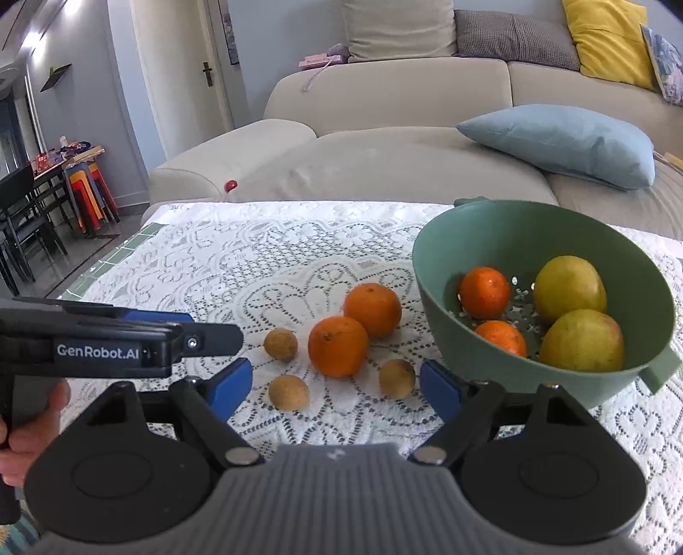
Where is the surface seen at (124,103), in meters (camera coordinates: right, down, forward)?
(-1.499, -1.295, 1.605)

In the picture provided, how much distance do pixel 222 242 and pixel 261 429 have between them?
1.075ft

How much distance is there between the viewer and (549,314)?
8.31 inches

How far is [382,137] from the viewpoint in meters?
0.82

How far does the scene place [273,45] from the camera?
3.908ft

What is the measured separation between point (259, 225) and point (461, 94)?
0.91m

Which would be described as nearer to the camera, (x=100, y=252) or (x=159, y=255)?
(x=159, y=255)

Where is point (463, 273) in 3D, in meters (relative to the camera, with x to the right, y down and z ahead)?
(0.113, -0.012, 0.269)

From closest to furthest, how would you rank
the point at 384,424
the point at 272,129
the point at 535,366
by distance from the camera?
the point at 535,366
the point at 384,424
the point at 272,129

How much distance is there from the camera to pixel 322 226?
0.45 m

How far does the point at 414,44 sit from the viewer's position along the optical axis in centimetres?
92.7

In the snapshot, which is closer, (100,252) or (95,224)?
(100,252)

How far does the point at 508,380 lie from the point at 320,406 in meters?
0.13

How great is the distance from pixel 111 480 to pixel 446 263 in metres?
0.26

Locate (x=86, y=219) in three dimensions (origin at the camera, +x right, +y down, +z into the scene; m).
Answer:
(-2.086, -0.566, 2.023)

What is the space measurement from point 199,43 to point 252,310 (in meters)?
3.04

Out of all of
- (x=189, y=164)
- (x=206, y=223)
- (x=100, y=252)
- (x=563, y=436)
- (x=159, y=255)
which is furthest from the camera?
(x=100, y=252)

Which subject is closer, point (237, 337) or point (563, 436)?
point (563, 436)

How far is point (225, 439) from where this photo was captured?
2.41 inches

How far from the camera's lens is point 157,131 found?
75.14 inches

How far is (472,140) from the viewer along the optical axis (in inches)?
24.86

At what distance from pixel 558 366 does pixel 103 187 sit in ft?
9.66

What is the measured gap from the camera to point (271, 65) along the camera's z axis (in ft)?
4.15
